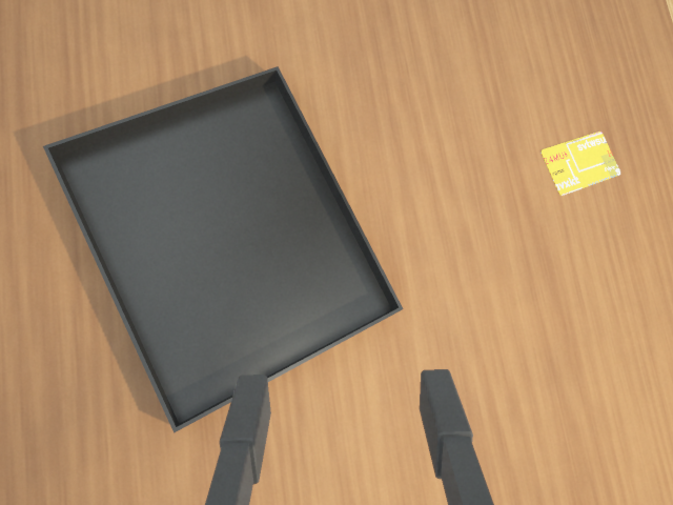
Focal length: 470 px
[request] Farther one, the card at (x=580, y=163) or the tray at (x=222, y=240)?
[reply] the card
[request] Which object has the greater depth, pixel (x=25, y=204) or pixel (x=476, y=100)?
[reply] pixel (x=476, y=100)
[request] How far does the card at (x=580, y=163) sit from the tray at (x=222, y=240)?
[reply] ~39.2 cm
[request] Can you tell how far pixel (x=448, y=32) is from the camera?
[reply] ~51.7 cm
[request] 40 cm — is pixel (x=652, y=75) closer than that to the camera? Answer yes or no.
[reply] no
[request] I want to know how far pixel (x=58, y=493) is from the camera.
[reply] ~35.7 cm
